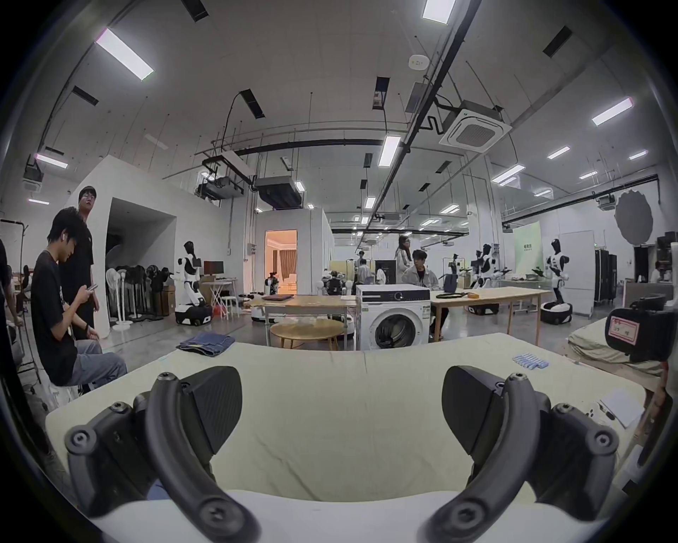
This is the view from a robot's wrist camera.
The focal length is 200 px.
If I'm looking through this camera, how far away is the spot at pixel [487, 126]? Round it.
approx. 2.1 m
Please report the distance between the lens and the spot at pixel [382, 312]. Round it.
approx. 1.6 m
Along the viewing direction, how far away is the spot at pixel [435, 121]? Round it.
approx. 3.0 m
